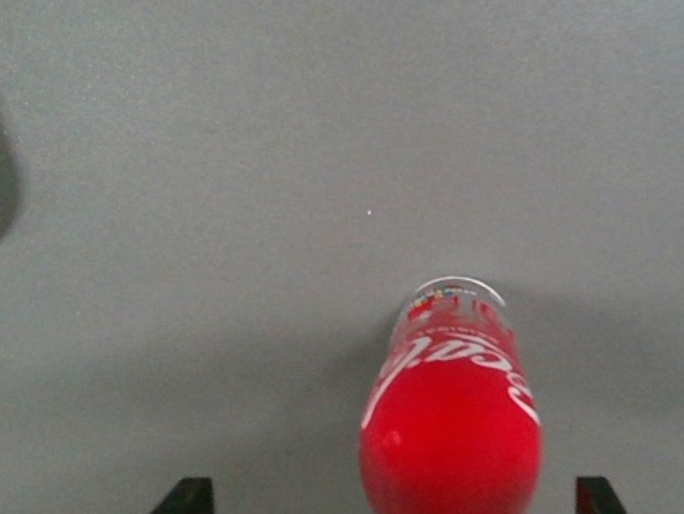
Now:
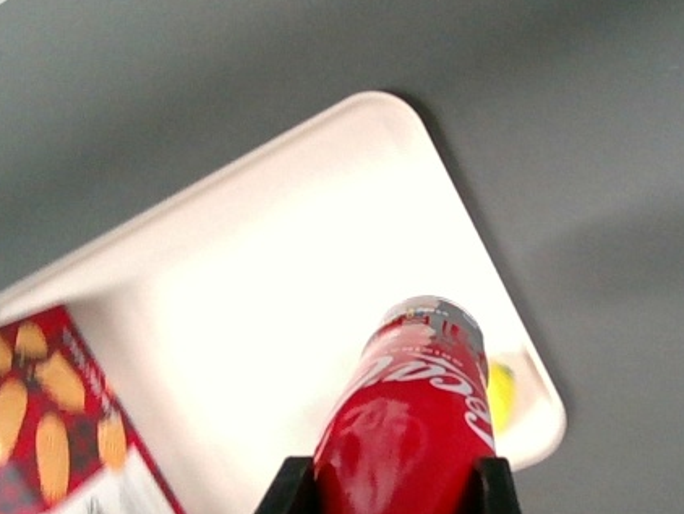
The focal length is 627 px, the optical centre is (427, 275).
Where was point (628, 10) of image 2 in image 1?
out of view
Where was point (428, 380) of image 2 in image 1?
moved
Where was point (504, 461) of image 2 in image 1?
on the gripper
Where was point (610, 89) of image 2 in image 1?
out of view
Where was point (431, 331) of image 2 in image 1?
moved
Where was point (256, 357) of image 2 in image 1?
out of view
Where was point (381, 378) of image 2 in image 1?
moved
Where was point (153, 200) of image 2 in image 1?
out of view
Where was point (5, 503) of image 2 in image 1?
out of view
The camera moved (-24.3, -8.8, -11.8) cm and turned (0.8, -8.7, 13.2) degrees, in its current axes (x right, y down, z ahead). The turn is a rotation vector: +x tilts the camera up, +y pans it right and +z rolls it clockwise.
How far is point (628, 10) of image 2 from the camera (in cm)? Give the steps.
Match in image 1: out of view, so can't triangulate
Estimated depth ≈ 36.3 cm
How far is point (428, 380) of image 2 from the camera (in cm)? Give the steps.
Match in image 1: it moved, so can't triangulate
Estimated depth ≈ 17.2 cm
